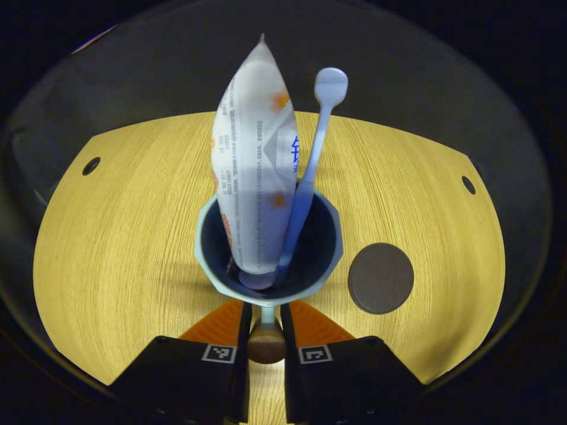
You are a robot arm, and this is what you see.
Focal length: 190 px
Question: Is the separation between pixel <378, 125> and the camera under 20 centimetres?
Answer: no

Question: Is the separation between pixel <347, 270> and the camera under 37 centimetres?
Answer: yes

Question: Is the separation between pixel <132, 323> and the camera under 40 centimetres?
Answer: yes

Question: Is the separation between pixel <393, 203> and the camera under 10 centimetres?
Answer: no

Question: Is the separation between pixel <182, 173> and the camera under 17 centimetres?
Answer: no

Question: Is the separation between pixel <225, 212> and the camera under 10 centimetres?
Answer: yes

